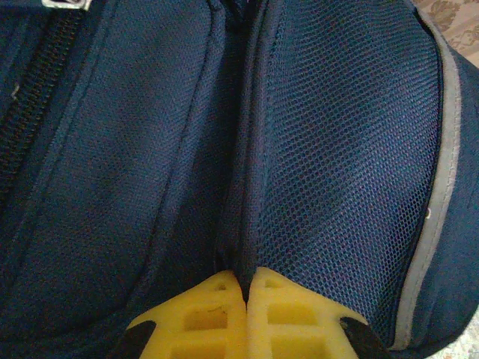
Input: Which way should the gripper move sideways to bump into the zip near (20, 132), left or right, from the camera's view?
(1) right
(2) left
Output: 2
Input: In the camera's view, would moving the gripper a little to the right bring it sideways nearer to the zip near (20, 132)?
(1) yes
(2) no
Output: 2
